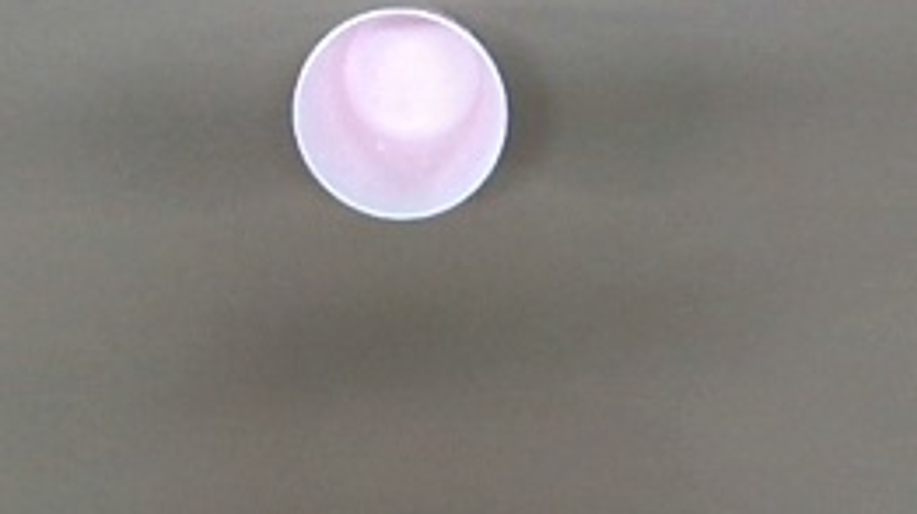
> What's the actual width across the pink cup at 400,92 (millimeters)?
roughly 82 millimeters
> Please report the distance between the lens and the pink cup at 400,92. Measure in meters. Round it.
roughly 0.55 meters
